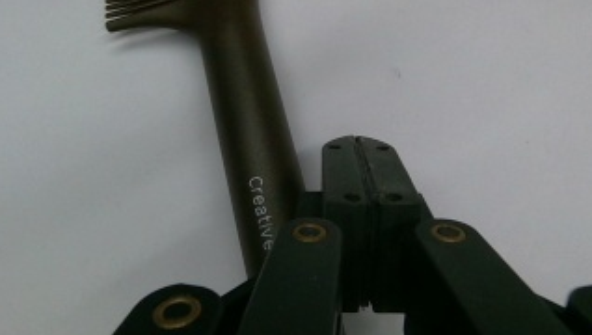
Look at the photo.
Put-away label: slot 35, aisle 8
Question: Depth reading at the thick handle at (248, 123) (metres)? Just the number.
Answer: 0.096

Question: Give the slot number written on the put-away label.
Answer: The slot number is 35.

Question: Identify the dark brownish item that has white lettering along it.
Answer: It looks like a comb or brush with a thick handle and a row of teeth at one end.

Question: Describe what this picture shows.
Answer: A black gripper with closed jaws is in front of a dark, comb-like object marked "Creative" on a plain pale surface.

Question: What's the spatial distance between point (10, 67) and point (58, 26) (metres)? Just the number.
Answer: 0.019

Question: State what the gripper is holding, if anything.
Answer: The gripper's jaws look closed, and nothing is visible between them.

